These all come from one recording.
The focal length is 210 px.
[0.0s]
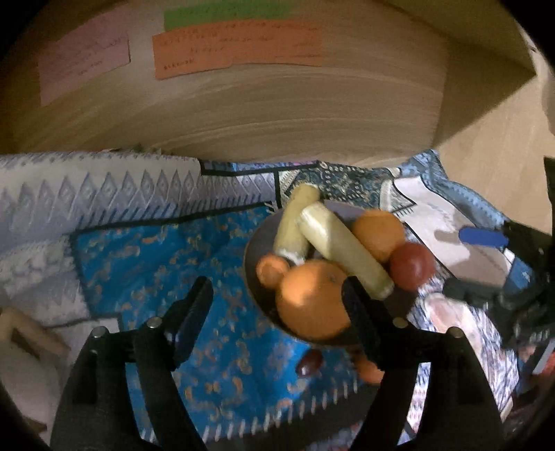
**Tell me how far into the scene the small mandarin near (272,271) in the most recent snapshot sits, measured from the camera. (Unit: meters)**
0.186

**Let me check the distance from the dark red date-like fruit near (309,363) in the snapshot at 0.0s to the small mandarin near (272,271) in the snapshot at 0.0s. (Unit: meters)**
0.087

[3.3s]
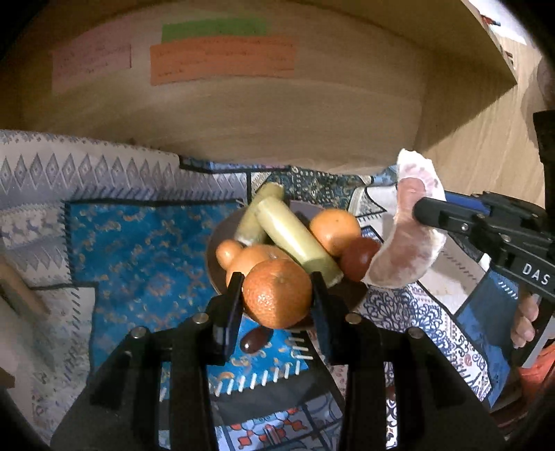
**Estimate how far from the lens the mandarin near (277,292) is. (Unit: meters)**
0.093

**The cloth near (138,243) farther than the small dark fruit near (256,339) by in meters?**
0.050

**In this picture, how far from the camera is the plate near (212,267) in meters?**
0.214

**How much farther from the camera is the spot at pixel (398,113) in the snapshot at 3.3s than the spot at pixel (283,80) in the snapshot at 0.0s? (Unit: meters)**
0.117

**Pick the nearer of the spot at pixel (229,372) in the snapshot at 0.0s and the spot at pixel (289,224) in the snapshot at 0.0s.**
spot at pixel (229,372) in the snapshot at 0.0s

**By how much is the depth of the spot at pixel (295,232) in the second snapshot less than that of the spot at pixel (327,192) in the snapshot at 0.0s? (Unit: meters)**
0.122

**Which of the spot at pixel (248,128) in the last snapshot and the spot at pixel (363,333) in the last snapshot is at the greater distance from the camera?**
spot at pixel (248,128) in the last snapshot

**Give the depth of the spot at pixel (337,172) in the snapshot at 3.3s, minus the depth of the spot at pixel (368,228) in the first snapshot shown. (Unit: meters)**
0.185

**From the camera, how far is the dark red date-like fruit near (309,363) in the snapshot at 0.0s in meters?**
0.143

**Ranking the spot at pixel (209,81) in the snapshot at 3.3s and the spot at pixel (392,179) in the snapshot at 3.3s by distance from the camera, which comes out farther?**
spot at pixel (392,179) in the snapshot at 3.3s

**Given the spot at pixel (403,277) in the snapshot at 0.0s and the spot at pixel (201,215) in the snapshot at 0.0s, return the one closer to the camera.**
spot at pixel (403,277) in the snapshot at 0.0s

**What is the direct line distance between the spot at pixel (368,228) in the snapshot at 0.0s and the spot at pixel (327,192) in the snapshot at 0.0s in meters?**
0.138

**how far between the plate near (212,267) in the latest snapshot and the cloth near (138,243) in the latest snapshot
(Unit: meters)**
0.099

